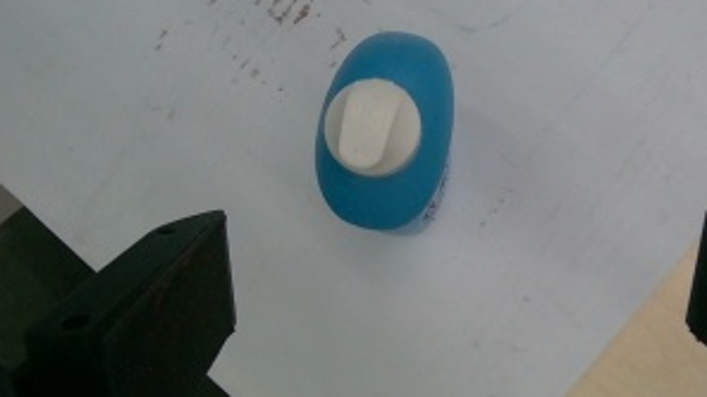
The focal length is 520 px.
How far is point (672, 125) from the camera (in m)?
0.354
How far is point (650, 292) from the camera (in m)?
0.348
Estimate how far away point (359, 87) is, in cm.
17.1
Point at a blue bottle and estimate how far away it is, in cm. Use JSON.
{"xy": [383, 135], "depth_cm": 16.5}
